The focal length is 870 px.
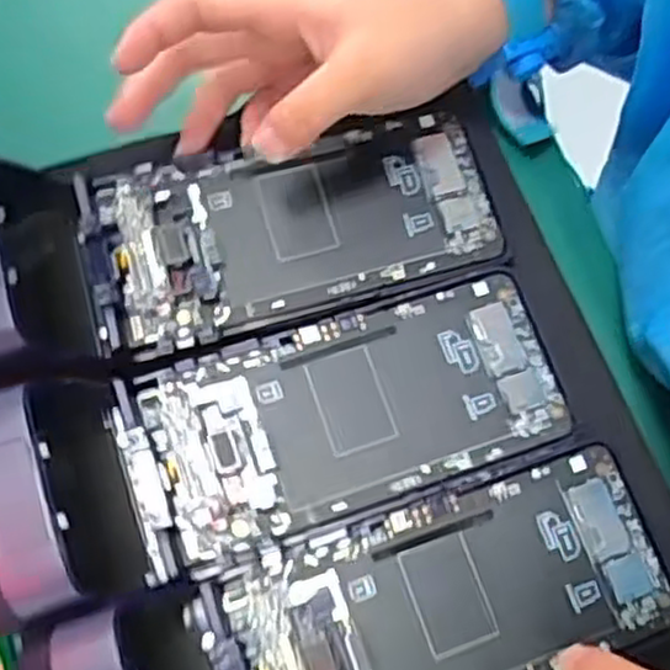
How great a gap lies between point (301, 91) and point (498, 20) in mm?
90

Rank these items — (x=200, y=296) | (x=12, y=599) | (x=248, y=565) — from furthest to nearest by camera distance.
(x=200, y=296)
(x=248, y=565)
(x=12, y=599)

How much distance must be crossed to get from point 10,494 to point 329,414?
11.4 centimetres

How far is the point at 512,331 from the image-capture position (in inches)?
13.66

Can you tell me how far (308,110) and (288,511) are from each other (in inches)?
5.86

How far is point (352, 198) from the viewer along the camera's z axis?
36.9cm

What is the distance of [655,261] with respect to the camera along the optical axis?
0.303 m

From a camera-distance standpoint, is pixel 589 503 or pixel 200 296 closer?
pixel 589 503

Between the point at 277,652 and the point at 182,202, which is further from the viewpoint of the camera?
the point at 182,202

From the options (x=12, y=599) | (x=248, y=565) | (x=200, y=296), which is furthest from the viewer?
(x=200, y=296)

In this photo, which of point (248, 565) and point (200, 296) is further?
point (200, 296)

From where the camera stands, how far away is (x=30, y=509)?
0.294m

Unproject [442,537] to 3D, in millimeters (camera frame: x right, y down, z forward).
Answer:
(40, 76, 320)

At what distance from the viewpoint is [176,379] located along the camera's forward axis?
34.5cm

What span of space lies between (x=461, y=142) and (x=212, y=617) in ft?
0.715

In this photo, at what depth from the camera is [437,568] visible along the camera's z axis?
12.50 inches

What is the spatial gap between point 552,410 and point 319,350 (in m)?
0.095

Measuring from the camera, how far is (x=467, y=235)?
0.362 meters

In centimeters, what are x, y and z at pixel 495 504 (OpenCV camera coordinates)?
(6.1, 6.4, 32.4)

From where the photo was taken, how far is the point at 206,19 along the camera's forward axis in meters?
0.333

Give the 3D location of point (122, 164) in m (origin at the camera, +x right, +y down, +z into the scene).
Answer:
(-0.087, -0.071, 0.379)

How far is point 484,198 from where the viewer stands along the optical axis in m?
0.367

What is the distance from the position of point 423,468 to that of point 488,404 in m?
0.037
